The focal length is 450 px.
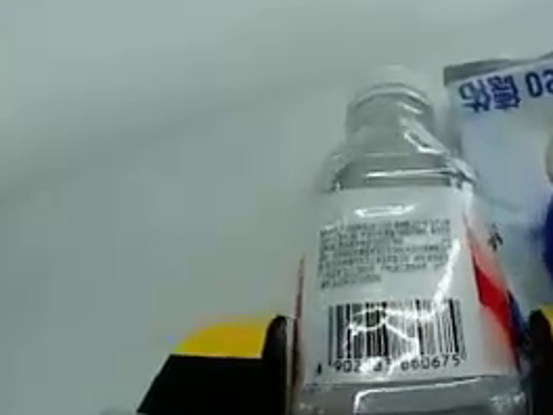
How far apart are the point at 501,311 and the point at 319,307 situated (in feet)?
0.134

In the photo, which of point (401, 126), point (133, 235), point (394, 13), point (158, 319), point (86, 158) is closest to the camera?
point (401, 126)

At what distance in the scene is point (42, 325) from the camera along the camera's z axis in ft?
0.557

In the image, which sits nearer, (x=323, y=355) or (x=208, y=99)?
(x=323, y=355)

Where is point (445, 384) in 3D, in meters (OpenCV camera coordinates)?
(0.031, 0.037, 0.080)

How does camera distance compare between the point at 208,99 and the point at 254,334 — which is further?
the point at 208,99

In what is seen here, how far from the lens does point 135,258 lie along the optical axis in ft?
0.592

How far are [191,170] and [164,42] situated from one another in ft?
0.389

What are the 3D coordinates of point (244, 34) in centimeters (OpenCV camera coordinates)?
(-2.3, -10.4, 25.9)

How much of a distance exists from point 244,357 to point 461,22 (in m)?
0.231

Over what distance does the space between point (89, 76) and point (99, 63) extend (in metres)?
0.013

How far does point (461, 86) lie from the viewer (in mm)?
175

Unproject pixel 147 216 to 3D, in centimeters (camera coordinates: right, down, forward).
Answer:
(-5.7, 0.6, 19.1)

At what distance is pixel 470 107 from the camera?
17.3cm

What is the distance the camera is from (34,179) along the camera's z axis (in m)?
0.221

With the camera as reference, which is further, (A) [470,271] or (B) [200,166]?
(B) [200,166]

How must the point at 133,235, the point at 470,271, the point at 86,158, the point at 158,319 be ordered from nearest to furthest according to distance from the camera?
the point at 470,271 → the point at 158,319 → the point at 133,235 → the point at 86,158

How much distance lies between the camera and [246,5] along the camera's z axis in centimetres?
28.2

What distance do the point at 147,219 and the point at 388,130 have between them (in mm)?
114

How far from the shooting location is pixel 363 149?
12.9cm

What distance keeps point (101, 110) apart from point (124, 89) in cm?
2.0

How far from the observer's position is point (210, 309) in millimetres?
161

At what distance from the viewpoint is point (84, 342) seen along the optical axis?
163 millimetres
